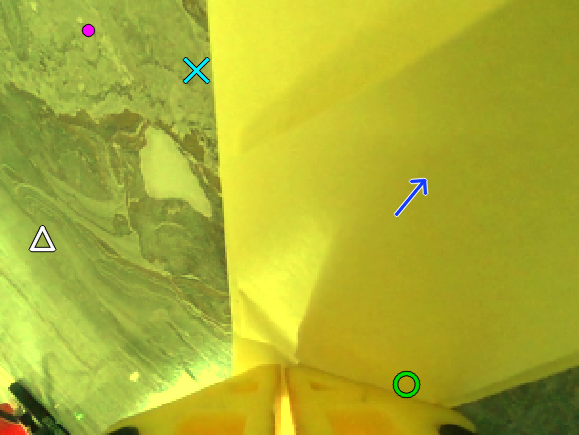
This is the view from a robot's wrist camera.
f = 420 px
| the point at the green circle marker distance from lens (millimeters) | 69 |
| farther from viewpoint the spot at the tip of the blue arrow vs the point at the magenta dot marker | point at the magenta dot marker |
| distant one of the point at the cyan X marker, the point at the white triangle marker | point at the white triangle marker |
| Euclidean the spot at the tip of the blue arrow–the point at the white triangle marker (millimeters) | 156 |
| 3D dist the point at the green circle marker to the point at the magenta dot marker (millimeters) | 89 |
